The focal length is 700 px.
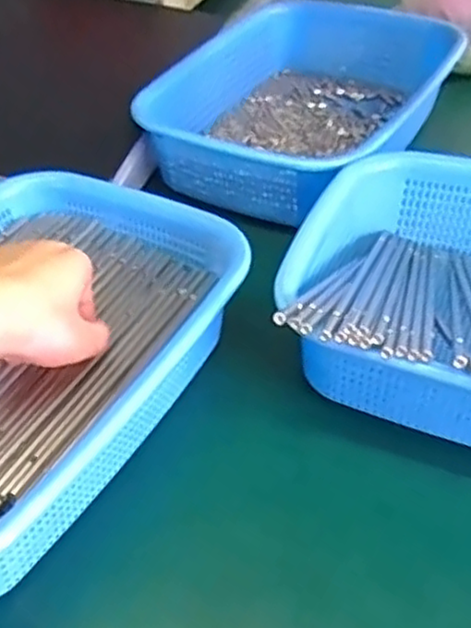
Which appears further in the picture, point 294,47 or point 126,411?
point 294,47

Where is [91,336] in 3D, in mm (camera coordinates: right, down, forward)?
(-77, 12, 371)

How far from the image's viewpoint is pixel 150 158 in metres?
0.606

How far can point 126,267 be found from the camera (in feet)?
1.549

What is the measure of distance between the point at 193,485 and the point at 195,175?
286 millimetres

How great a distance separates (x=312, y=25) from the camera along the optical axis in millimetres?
705

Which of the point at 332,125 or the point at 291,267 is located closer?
the point at 291,267

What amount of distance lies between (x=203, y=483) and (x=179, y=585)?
6.5 cm

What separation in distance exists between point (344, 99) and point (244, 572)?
492mm

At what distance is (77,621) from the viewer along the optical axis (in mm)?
329

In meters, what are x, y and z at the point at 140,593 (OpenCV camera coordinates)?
(-0.048, 0.141, 0.342)

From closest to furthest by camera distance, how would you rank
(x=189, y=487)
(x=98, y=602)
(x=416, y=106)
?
(x=98, y=602) → (x=189, y=487) → (x=416, y=106)

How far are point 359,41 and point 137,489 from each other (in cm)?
51.6

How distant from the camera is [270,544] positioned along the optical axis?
372mm

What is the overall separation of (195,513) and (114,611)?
0.071 metres

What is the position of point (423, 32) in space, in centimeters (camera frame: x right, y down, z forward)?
(16.9, -25.5, 67.2)

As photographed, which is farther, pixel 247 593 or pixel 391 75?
pixel 391 75

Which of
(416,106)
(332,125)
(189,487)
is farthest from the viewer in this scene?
(332,125)

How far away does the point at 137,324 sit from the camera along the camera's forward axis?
0.429 m

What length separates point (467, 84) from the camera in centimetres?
73.2

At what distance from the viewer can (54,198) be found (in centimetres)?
49.1

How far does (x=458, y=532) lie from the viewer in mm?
377

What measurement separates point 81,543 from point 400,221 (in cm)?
31.9
